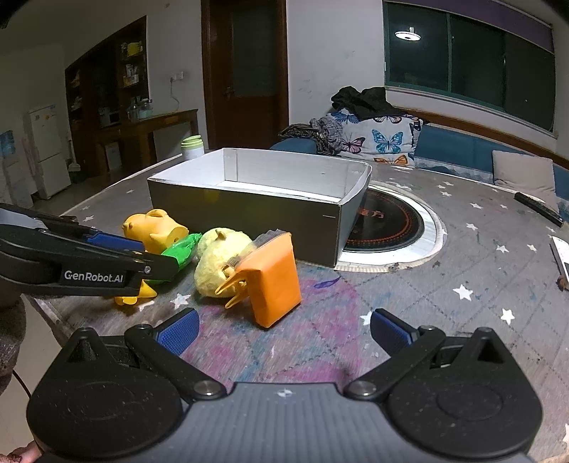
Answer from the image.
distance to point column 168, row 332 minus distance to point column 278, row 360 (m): -0.087
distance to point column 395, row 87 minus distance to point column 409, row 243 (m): 1.677
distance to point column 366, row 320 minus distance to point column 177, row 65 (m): -1.870
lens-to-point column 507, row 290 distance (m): 0.221
